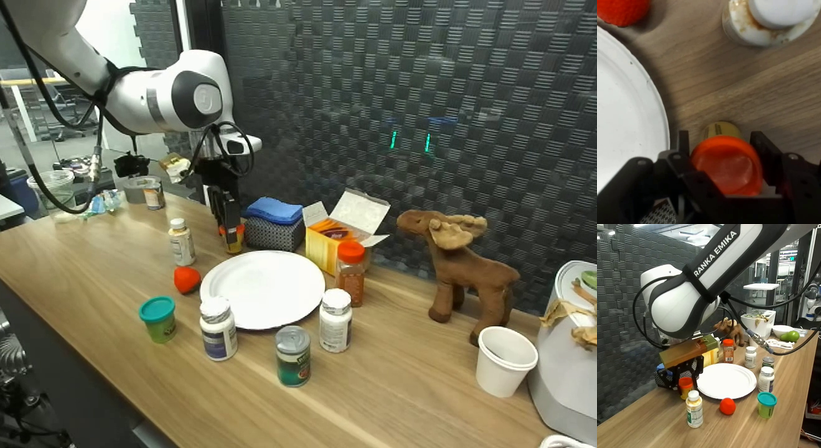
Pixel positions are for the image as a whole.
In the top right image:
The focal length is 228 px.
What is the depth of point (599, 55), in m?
0.19
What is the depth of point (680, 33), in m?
0.19
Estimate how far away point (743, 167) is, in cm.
14.3
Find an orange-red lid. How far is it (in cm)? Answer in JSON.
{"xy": [728, 165], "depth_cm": 14.4}
